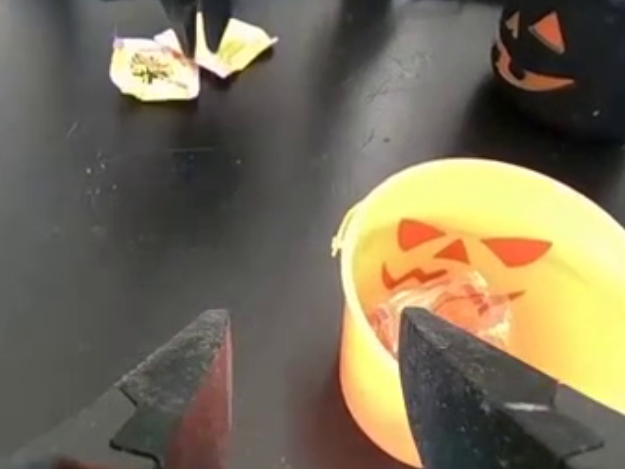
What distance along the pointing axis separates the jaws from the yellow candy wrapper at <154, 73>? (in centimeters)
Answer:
42.0 cm.
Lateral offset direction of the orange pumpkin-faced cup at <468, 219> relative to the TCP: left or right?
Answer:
Right.
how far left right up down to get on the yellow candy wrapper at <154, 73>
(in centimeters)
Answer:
9.4 cm to the left, 1.2 cm up.
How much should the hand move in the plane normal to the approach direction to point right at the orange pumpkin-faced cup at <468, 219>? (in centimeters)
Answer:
10.7 cm to the right, 4.9 cm down.
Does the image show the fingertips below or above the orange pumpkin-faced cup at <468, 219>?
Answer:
Below.
